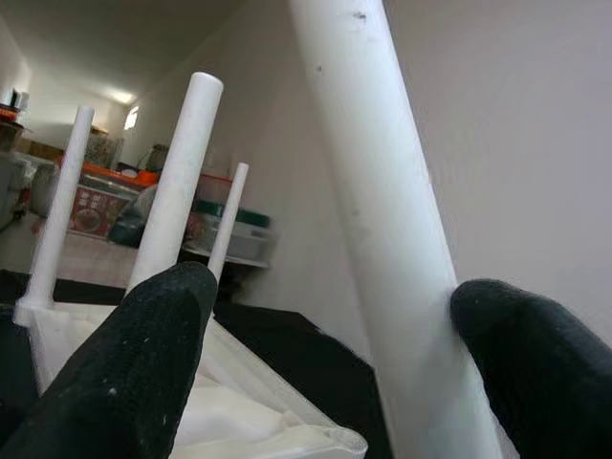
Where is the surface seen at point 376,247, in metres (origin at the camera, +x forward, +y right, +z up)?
(0.098, 0.016, -0.005)

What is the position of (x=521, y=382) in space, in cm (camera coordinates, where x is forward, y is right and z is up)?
(7.4, 3.9, -2.9)

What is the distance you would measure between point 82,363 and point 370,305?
6.4 centimetres

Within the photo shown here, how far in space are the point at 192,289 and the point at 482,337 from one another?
6.1cm

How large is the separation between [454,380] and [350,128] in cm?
6.5

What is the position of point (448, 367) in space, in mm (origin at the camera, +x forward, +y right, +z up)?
(93, 32, -33)

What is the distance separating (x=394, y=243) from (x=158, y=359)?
58 mm

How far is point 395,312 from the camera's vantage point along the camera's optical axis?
0.316 ft

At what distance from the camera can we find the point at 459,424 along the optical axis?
9.1 cm

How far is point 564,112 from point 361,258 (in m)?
0.902

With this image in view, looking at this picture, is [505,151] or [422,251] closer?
[422,251]

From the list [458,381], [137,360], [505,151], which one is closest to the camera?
[137,360]

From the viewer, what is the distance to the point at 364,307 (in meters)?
0.104

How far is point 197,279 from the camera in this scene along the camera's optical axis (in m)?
0.088

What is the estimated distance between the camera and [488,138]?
885 mm

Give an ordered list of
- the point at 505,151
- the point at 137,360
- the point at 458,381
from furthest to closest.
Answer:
the point at 505,151 → the point at 458,381 → the point at 137,360

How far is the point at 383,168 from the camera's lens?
97 millimetres

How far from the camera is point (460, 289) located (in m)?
0.090

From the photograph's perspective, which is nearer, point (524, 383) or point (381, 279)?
point (524, 383)

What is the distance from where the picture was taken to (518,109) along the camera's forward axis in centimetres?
85.6

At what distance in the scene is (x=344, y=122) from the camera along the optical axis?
0.328ft

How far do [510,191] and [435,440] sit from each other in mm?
849

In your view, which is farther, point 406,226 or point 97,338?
point 406,226
